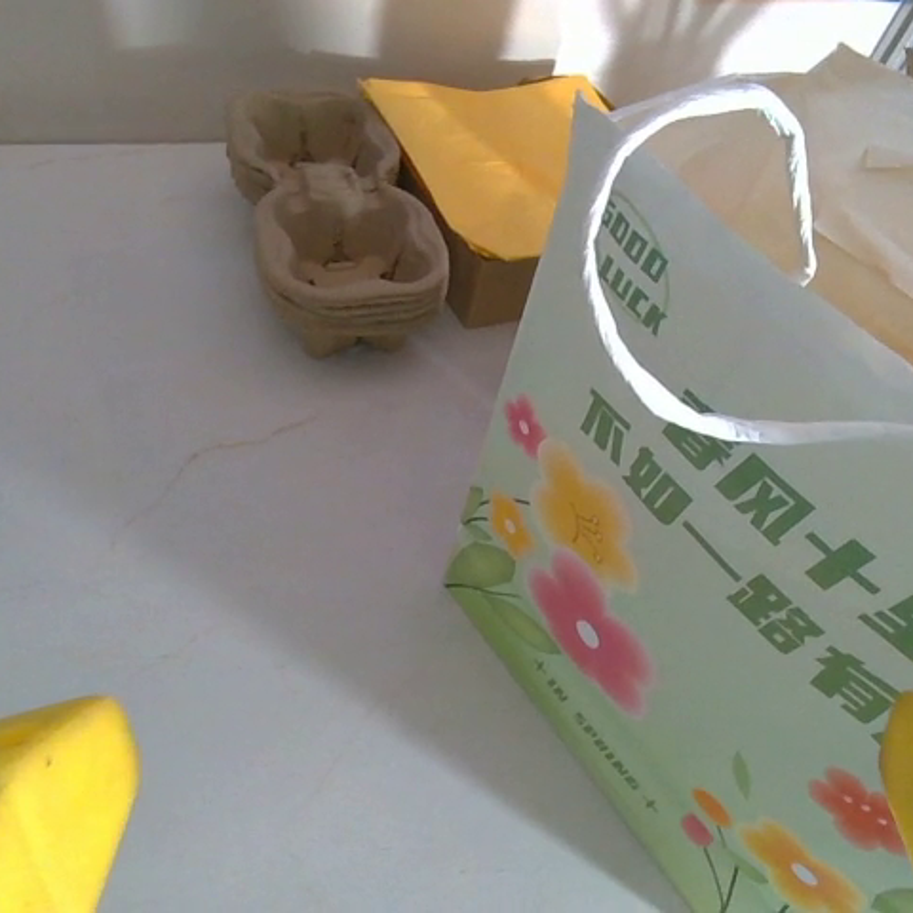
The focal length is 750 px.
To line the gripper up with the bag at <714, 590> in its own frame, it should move 59 mm to the right and 53 mm down.
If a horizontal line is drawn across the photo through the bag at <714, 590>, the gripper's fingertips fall below it.
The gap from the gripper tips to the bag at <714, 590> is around 130 mm.
